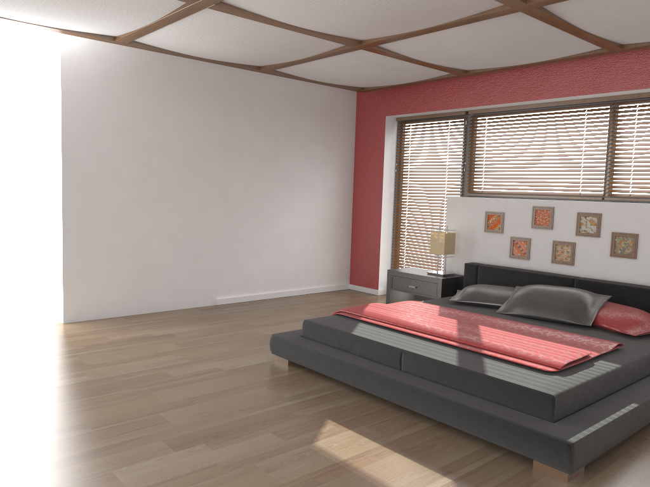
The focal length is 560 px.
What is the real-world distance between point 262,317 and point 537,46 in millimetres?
3280

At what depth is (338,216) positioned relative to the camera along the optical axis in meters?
6.85

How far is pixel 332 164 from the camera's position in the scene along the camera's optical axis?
22.0ft

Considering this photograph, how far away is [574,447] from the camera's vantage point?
2.37 m

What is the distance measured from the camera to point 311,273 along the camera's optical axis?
6649 millimetres

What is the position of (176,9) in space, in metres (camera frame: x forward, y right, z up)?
(3.73, -0.99, 1.55)

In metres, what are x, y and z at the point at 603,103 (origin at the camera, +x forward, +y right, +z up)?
(4.88, 2.41, 1.22)

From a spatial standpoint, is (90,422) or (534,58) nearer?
(90,422)

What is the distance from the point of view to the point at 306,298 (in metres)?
6.32

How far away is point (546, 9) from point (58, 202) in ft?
13.3

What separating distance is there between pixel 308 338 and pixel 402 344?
2.62 ft

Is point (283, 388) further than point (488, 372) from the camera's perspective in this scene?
Yes

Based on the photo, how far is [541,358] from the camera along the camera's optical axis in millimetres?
3032

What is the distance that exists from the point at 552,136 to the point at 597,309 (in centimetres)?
187

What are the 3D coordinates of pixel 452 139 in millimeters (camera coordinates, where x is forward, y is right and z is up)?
(6120, 1384, 1128)

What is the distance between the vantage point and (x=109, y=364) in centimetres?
378

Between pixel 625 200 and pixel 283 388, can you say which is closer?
pixel 283 388

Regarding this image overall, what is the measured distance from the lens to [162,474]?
237 cm

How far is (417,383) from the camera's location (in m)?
3.06

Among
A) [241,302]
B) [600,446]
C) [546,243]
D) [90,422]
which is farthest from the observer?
[241,302]

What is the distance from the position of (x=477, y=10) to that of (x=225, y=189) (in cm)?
313

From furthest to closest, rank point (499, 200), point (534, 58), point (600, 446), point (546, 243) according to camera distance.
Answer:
point (499, 200)
point (546, 243)
point (534, 58)
point (600, 446)

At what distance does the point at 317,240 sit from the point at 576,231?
291 centimetres
